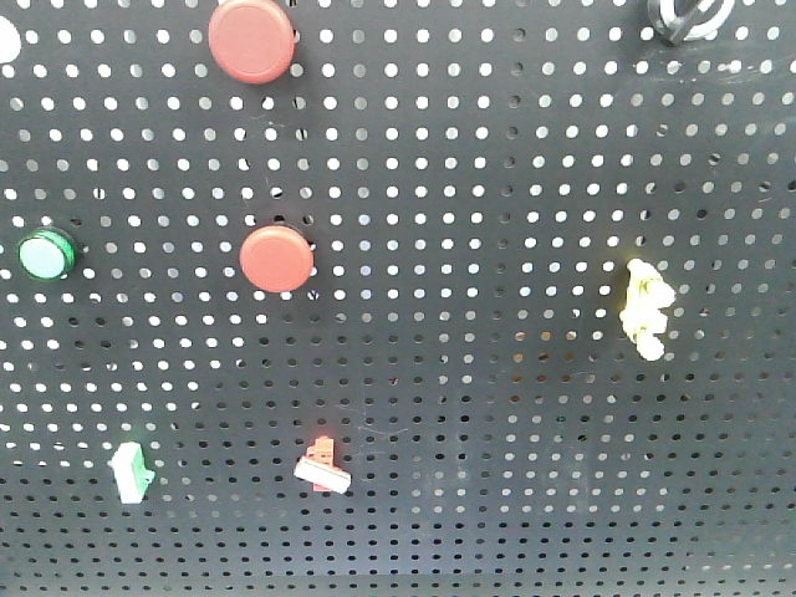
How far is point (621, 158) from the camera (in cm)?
33.3
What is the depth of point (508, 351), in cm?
38.3
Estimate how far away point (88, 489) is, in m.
0.43
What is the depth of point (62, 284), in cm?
35.8
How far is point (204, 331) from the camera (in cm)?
37.0
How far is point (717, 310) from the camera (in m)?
0.38
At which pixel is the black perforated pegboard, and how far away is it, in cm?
(455, 297), 36.6 cm
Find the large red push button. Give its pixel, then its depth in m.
(254, 42), 0.280 m
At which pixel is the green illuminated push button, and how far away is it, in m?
(46, 254), 0.333 m
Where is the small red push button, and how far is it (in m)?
(275, 259), 0.326 m
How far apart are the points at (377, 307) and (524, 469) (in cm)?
16.2
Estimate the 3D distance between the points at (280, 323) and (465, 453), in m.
0.16
